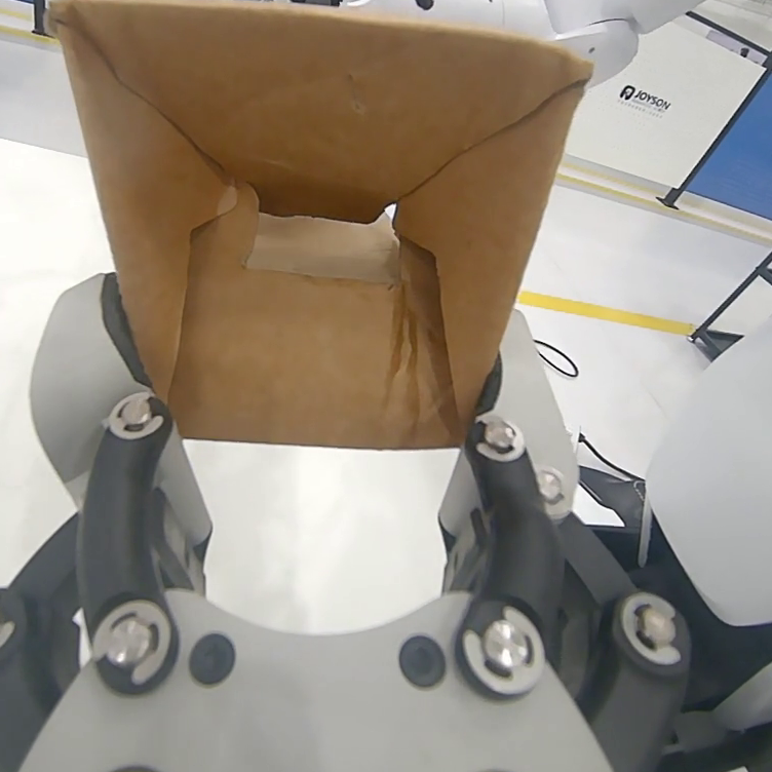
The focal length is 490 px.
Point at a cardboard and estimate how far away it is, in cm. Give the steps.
Pixel: (253, 141)
Endpoints: (294, 444), (322, 8)
Size in the image = sqrt((322 - 294)**2 + (444 - 8)**2) = 437 px
Real size ~ 8.4 cm
Depth = focal length * real size / size in the image = 490 * 8.4 / 437 = 9.4 cm
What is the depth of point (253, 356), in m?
0.107
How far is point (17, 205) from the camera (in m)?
0.498
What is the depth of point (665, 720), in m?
0.061
